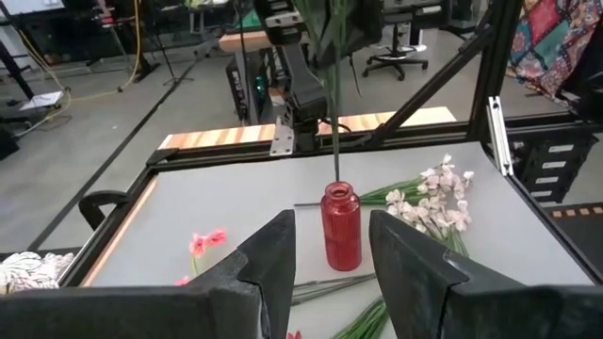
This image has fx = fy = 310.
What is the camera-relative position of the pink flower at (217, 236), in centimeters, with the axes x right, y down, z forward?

(-13.5, 9.9, 47.2)

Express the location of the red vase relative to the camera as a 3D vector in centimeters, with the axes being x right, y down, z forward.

(4.5, 3.8, 38.3)

